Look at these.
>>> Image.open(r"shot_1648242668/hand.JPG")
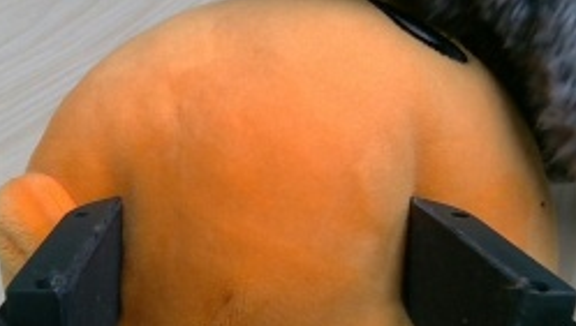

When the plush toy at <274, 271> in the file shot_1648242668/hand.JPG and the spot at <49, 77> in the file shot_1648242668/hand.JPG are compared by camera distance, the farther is the spot at <49, 77> in the file shot_1648242668/hand.JPG.
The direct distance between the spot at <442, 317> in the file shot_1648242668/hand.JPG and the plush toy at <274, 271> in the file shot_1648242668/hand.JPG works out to three centimetres.
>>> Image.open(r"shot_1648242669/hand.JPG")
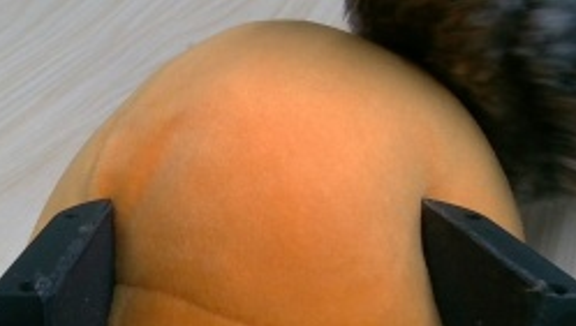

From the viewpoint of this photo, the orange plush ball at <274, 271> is eight centimetres away.
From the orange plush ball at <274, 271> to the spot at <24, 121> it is twenty centimetres.
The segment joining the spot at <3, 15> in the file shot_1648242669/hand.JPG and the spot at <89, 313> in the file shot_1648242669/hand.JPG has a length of twenty-nine centimetres.
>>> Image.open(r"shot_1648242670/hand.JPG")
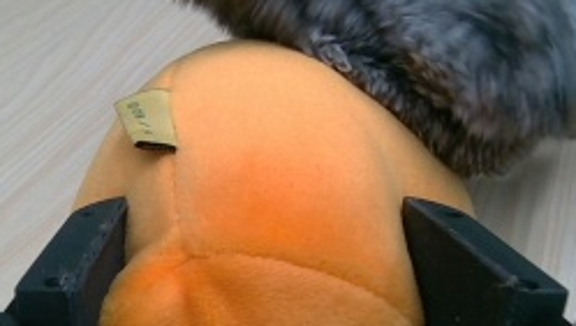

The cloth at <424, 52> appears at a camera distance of twelve centimetres.
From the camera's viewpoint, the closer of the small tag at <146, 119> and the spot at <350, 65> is the small tag at <146, 119>.
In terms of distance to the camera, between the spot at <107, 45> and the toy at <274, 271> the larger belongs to the spot at <107, 45>.
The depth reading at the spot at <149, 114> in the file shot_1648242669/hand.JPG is nine centimetres.
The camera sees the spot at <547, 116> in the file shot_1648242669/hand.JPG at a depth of twelve centimetres.
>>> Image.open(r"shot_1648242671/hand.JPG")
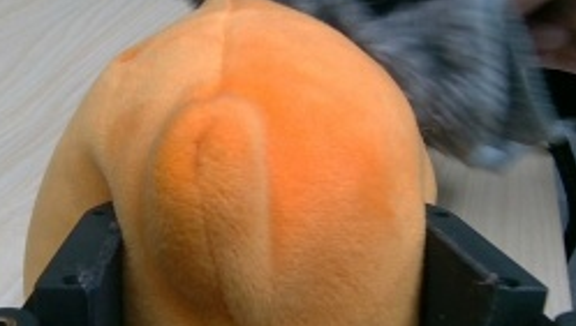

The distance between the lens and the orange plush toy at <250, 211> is seven centimetres.
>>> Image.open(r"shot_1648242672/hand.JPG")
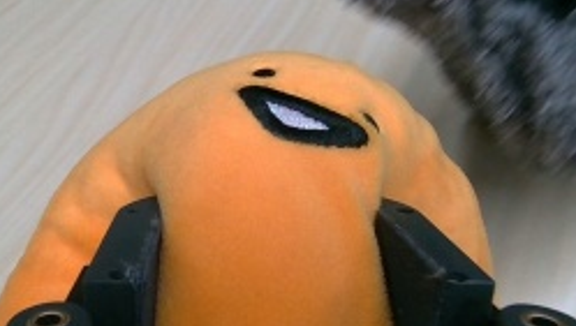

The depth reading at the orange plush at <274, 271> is nine centimetres.
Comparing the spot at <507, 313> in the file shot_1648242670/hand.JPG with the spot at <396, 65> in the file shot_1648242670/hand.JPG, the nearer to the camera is the spot at <507, 313> in the file shot_1648242670/hand.JPG.
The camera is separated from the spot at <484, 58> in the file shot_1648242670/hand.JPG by twelve centimetres.
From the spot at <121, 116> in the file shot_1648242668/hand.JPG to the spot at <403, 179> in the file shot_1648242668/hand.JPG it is five centimetres.
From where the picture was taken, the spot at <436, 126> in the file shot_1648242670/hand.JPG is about twelve centimetres away.
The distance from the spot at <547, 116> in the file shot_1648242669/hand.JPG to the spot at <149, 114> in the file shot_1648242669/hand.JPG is nine centimetres.
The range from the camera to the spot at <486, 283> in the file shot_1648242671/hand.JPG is seven centimetres.
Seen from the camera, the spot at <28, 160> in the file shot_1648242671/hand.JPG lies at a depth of twenty-six centimetres.
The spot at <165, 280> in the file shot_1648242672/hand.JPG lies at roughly nine centimetres from the camera.
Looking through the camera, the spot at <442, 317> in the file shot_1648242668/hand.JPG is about eight centimetres away.
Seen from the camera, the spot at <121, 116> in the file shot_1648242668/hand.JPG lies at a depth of nine centimetres.
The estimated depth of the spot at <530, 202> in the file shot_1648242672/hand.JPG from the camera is twenty-five centimetres.
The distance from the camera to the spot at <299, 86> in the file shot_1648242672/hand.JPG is twelve centimetres.
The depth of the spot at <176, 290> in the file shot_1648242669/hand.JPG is eight centimetres.
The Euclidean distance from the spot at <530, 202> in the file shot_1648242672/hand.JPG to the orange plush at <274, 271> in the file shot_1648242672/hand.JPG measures twenty centimetres.
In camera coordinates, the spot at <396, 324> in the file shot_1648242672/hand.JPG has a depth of nine centimetres.
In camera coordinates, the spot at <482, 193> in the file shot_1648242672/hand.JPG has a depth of twenty-five centimetres.
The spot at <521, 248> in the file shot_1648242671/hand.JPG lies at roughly twenty-seven centimetres from the camera.
